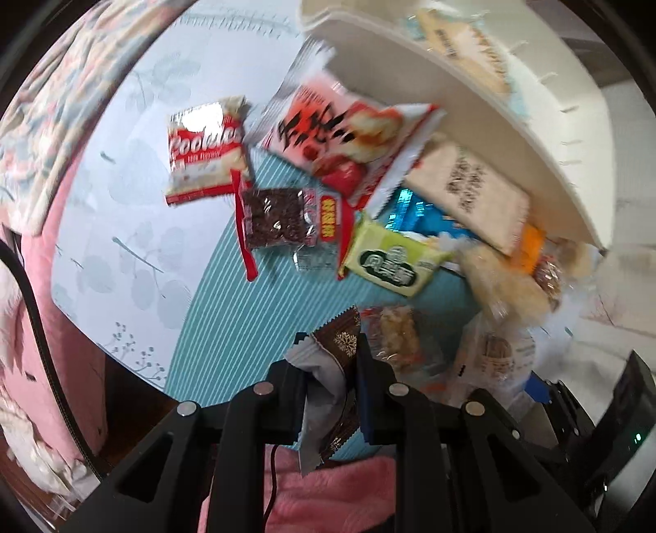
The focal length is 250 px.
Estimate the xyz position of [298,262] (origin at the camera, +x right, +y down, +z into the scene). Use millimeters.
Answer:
(-21, -12, 185)

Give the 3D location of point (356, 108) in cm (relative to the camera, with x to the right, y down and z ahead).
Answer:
(1.6, -9.1, 11.3)

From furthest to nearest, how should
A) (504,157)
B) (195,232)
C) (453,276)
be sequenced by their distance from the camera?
(453,276)
(195,232)
(504,157)

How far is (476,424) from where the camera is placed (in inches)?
2.23

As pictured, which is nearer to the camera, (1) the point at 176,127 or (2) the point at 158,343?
(1) the point at 176,127

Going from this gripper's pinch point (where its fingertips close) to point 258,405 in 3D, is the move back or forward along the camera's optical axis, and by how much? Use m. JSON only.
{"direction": "back", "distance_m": 0.062}

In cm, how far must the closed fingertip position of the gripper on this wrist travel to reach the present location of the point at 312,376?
3.5

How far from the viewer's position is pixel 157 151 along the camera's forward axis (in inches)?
6.21

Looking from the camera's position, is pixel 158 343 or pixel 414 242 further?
pixel 158 343

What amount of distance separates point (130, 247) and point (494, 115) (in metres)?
0.287

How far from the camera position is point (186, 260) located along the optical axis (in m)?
0.177

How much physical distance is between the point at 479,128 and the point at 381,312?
0.485 ft

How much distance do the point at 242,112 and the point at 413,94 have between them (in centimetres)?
12.9

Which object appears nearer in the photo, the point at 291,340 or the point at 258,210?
the point at 258,210

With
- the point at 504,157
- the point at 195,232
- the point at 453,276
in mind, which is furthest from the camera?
the point at 453,276

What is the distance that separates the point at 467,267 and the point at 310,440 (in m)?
0.154

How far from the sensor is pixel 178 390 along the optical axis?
19.5 centimetres

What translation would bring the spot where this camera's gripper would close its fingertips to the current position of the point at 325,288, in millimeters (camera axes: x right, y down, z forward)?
(-1, -27, 59)

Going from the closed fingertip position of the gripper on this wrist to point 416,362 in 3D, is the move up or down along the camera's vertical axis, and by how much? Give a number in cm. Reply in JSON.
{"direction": "down", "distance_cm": 2.8}

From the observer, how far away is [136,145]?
0.153m

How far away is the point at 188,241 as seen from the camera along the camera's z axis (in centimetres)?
17.5

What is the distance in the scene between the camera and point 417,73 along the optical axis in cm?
10.5

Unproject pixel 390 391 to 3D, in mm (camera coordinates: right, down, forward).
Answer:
(21, 38, 76)

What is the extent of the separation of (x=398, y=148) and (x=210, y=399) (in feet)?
0.844

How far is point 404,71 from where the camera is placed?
108 mm

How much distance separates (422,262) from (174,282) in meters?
0.190

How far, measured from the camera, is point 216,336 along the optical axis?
18.9cm
